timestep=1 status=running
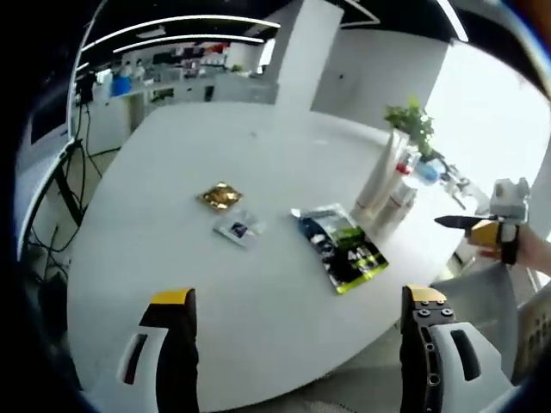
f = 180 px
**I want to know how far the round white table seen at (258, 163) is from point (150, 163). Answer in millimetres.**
They're about 266 mm apart.

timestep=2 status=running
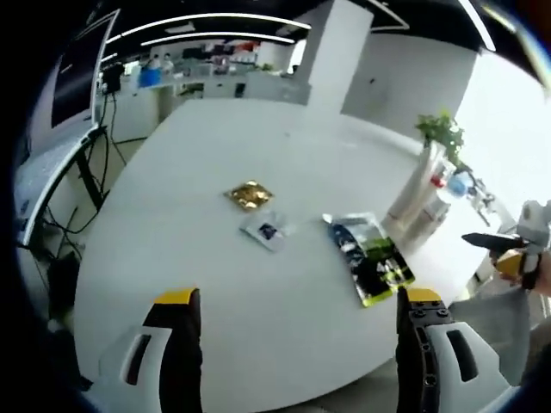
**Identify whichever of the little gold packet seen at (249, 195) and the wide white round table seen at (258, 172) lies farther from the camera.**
The wide white round table, it's more distant.

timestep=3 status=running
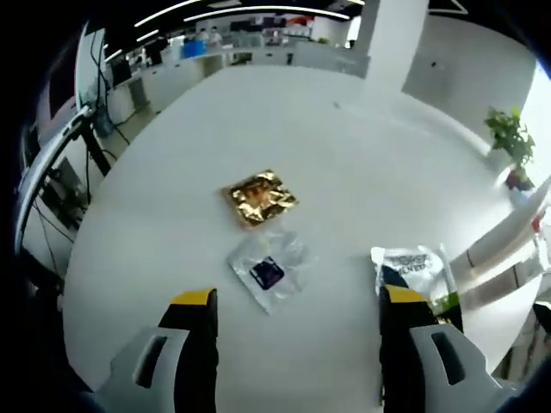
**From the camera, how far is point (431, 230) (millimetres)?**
Approximately 183 mm.

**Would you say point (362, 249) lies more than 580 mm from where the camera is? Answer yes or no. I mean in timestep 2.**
No.

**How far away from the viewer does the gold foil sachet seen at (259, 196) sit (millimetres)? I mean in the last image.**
187 mm or so.

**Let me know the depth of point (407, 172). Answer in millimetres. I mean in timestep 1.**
Approximately 283 mm.

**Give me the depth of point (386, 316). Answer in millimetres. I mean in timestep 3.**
Point (386, 316) sits about 73 mm away.

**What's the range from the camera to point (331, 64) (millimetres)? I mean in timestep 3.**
845 mm from the camera.

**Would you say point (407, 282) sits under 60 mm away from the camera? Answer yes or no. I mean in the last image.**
No.

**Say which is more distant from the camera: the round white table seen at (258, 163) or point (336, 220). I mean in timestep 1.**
My answer is the round white table seen at (258, 163).

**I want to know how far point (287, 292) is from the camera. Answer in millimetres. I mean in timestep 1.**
Its depth is about 204 mm.

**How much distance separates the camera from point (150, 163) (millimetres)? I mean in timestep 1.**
Looks like 315 mm.

